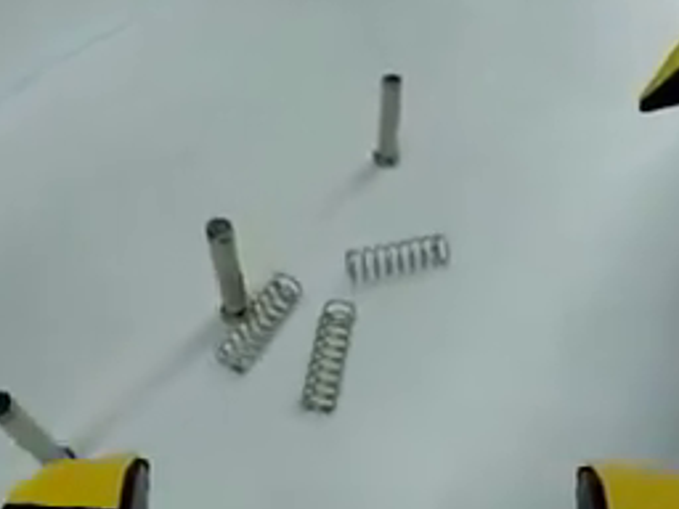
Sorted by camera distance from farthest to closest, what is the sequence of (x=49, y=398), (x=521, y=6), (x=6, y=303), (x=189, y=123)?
(x=521, y=6) → (x=189, y=123) → (x=6, y=303) → (x=49, y=398)

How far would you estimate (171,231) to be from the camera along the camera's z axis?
0.303m

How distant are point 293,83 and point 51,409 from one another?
11.18 inches

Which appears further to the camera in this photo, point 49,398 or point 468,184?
point 468,184

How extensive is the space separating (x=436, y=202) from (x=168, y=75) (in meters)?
0.245

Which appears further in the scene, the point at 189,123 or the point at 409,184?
the point at 189,123

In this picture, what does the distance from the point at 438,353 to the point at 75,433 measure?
6.63 inches

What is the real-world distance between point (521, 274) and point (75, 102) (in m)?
0.351

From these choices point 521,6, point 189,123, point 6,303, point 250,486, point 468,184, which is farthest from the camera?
point 521,6

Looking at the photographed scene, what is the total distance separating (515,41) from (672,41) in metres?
0.194

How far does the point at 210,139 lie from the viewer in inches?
14.14

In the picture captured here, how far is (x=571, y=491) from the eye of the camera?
0.203 m

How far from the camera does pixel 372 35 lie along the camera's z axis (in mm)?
458

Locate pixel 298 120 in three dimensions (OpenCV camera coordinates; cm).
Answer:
(-2.9, -9.0, 37.3)

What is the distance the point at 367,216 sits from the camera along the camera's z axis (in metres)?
0.310

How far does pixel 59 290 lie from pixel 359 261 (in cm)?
16.1

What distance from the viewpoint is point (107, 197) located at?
1.057 feet

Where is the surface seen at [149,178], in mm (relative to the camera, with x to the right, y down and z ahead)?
(-118, -45, 333)

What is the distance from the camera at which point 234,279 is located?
0.800ft

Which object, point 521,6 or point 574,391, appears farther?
point 521,6

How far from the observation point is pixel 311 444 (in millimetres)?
223

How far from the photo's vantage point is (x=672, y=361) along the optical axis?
240 mm

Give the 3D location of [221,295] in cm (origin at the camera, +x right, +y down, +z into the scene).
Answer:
(-5.4, 1.9, 25.5)
